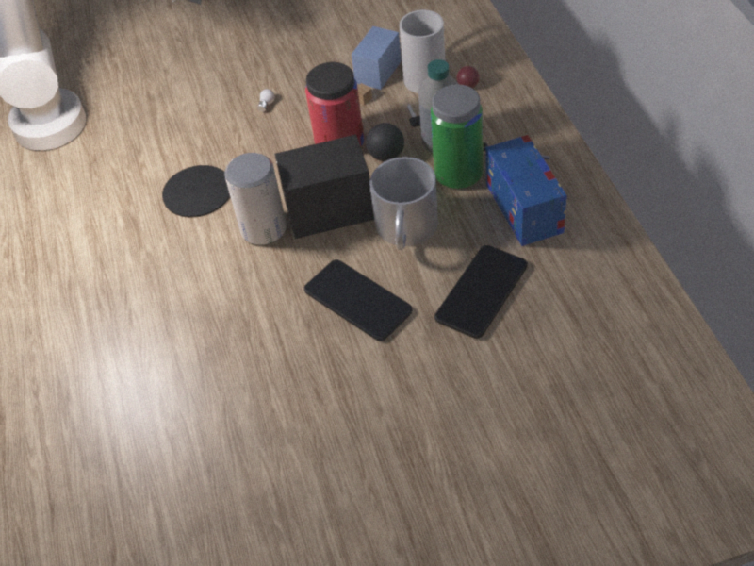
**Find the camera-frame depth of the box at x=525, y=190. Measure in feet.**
approx. 4.6 feet

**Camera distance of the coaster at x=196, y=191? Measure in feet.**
approx. 5.1 feet

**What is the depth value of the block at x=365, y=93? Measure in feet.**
approx. 5.4 feet

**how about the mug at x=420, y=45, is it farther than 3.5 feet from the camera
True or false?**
true

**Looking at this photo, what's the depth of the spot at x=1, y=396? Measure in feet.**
approx. 4.4 feet

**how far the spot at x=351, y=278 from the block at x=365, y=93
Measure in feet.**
approx. 1.2 feet

